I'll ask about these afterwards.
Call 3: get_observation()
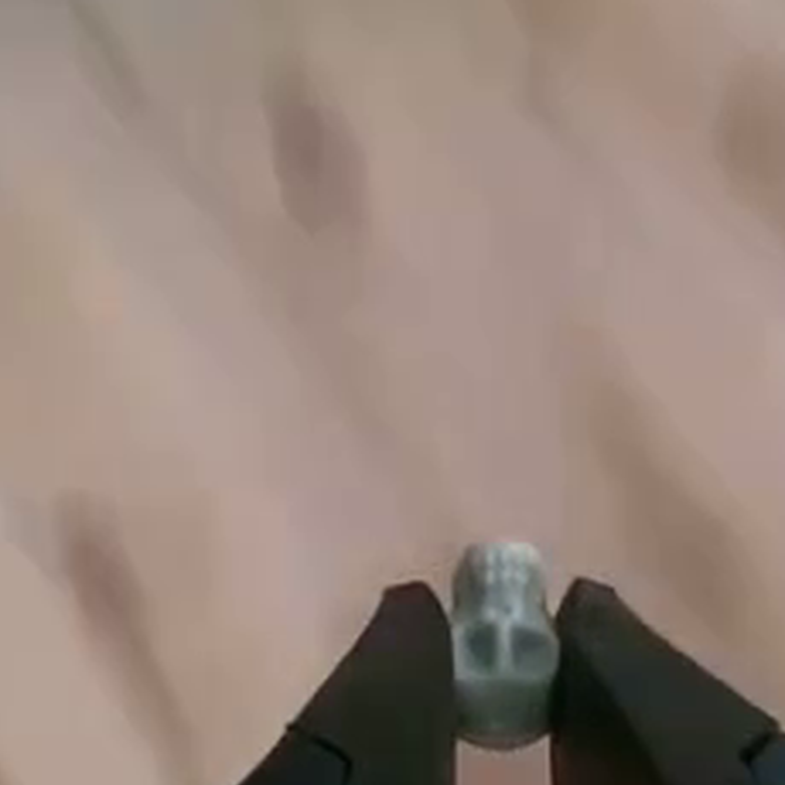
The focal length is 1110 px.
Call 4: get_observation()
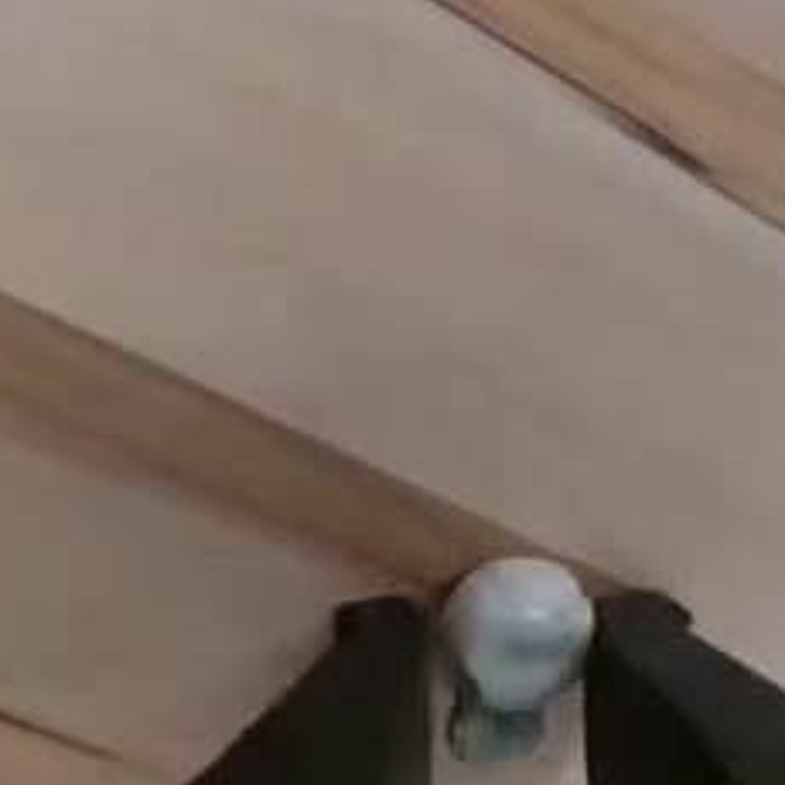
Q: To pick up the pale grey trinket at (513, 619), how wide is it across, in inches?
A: 0.4
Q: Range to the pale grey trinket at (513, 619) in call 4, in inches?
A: 3.4
